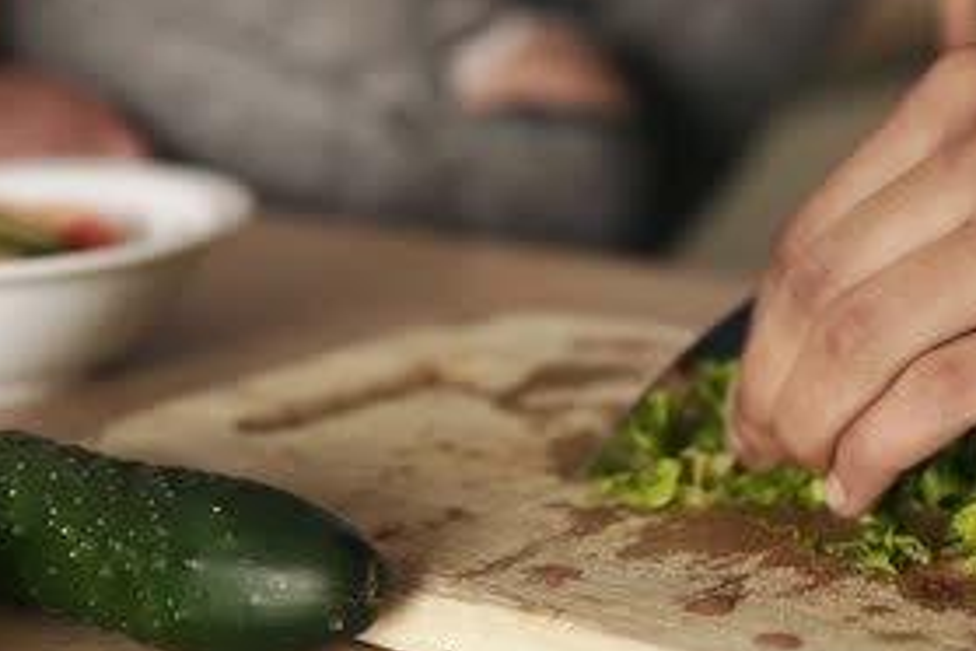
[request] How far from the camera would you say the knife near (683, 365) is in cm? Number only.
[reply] 63.6
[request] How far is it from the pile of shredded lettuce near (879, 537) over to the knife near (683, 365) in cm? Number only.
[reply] 10.2
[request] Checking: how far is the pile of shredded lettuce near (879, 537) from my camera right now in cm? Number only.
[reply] 55.0
